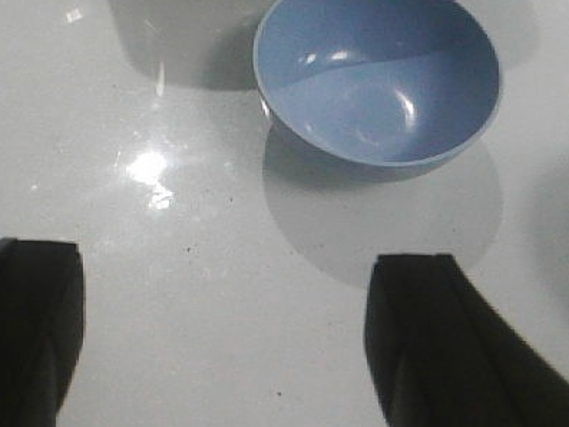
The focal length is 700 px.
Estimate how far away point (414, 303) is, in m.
0.099
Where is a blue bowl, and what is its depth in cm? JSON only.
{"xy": [376, 72], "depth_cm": 43.8}
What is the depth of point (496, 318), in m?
0.096
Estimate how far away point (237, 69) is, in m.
0.448
